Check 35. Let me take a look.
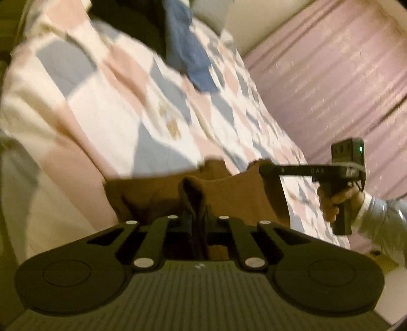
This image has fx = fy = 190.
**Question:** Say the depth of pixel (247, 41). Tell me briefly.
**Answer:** The depth is 1.64 metres.

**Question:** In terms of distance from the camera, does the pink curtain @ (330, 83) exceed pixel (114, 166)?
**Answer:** yes

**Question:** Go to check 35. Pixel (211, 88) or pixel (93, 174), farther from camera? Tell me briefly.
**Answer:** My answer is pixel (211, 88).

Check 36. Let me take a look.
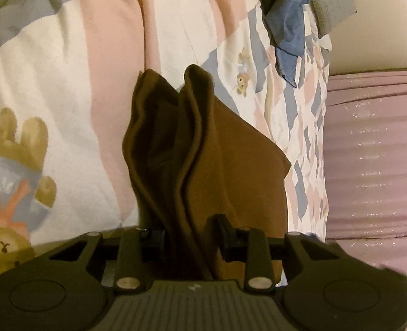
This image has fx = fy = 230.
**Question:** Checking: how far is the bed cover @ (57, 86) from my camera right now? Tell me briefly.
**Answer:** 0.08 metres, roughly.

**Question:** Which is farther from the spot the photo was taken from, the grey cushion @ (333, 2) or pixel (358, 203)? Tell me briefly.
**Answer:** The farther one is pixel (358, 203).

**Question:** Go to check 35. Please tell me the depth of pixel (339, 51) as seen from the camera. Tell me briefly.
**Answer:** Maybe 1.34 metres.

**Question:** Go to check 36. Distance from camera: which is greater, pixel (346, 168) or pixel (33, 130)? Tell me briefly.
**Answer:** Pixel (346, 168) is the more distant one.

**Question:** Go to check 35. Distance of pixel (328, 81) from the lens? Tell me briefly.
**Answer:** I'd say 1.50 metres.

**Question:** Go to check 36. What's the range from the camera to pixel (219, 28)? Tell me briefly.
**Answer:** Looks like 0.22 metres.

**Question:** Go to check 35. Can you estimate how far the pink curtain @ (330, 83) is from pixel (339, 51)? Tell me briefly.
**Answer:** I get 0.41 metres.

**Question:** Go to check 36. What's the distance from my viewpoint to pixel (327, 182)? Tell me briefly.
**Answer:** Around 1.73 metres.

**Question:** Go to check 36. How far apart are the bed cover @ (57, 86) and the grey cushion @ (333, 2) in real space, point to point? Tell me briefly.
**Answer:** My estimate is 1.31 metres.

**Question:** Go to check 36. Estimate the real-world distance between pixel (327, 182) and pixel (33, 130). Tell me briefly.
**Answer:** Just about 2.00 metres.

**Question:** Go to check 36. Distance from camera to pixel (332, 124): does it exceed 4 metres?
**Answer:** no

